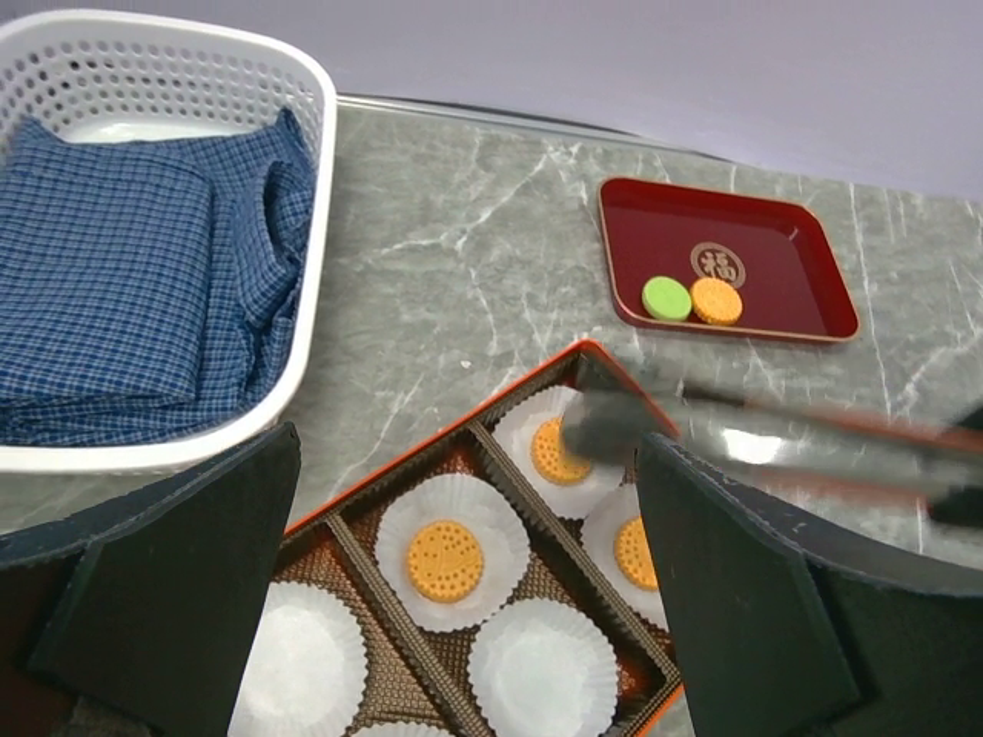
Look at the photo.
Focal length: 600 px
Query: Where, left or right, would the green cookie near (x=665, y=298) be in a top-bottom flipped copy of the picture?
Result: Right.
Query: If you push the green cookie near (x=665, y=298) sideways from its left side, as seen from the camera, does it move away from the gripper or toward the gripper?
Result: Away from the gripper.
